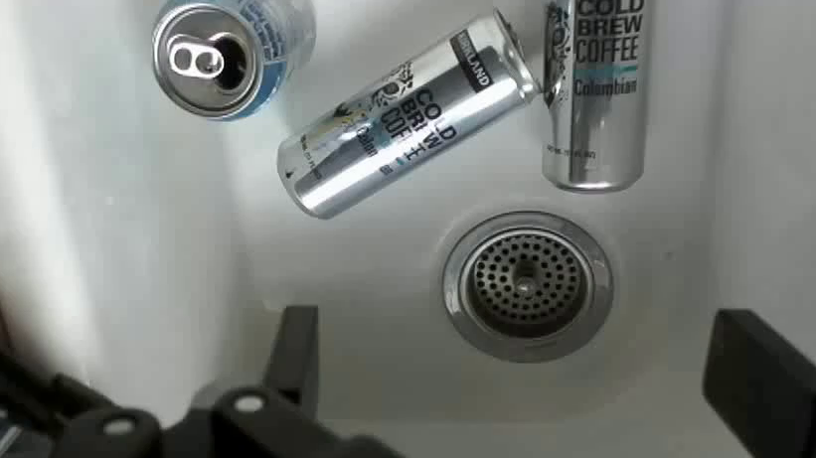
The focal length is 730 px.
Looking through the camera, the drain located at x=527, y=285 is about 20.0 inches away.
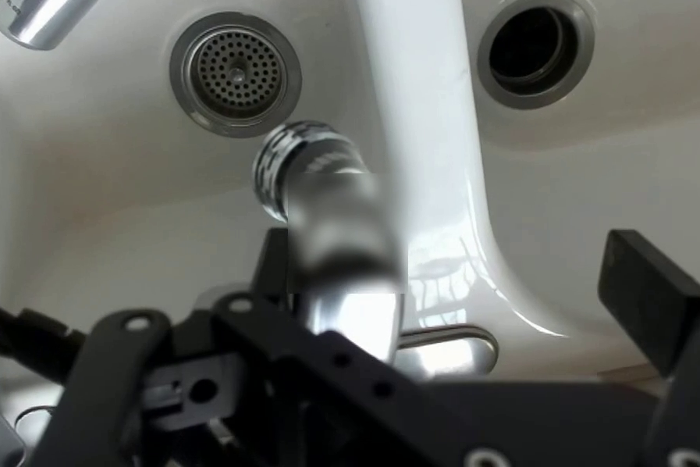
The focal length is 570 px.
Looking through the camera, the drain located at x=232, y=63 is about 20.0 inches away.
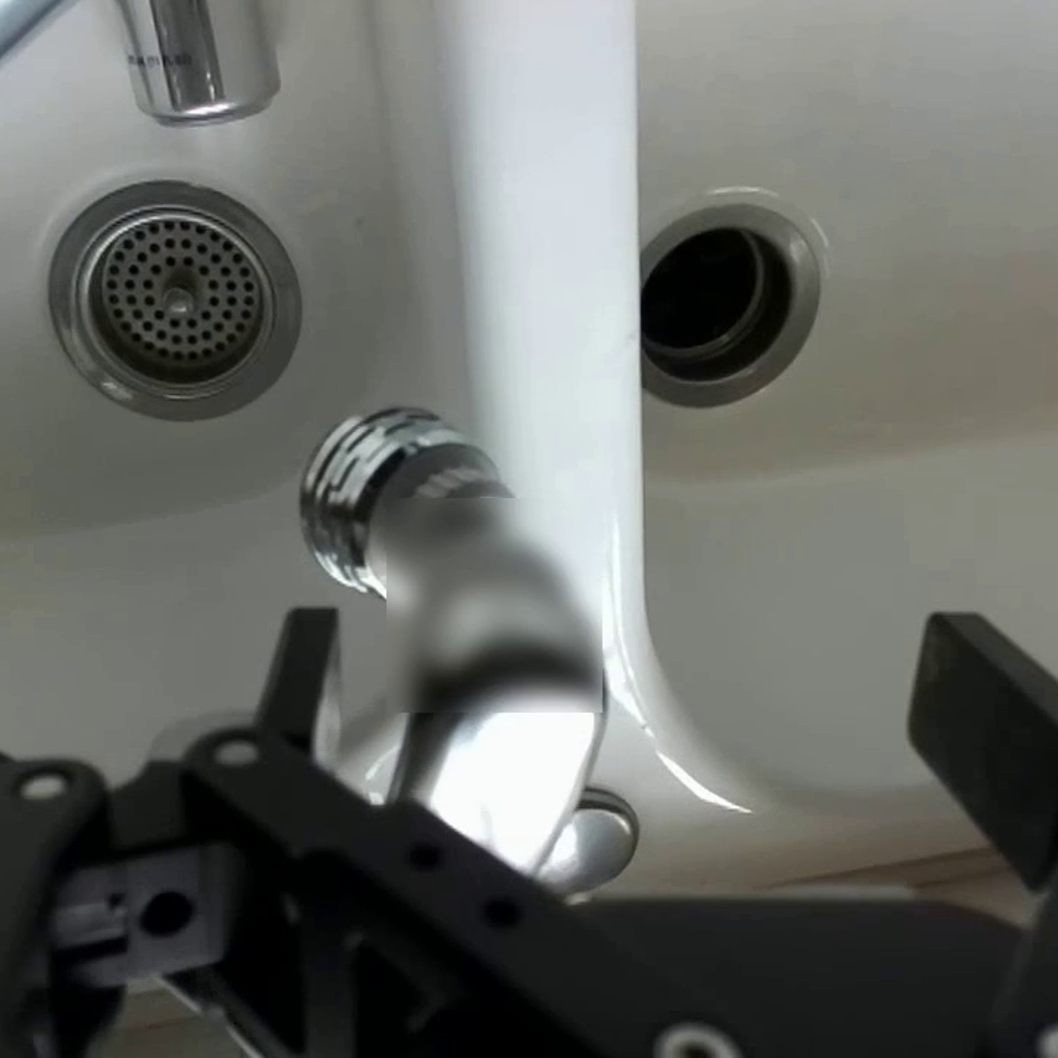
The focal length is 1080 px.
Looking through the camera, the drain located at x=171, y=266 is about 19.8 inches away.
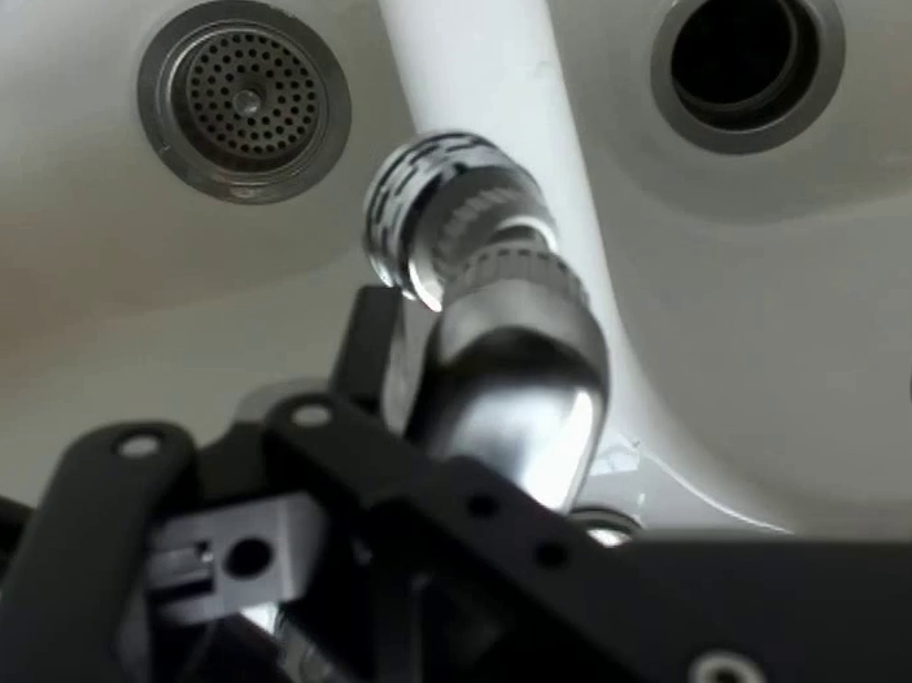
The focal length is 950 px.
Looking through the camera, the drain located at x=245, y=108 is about 20.7 inches away.
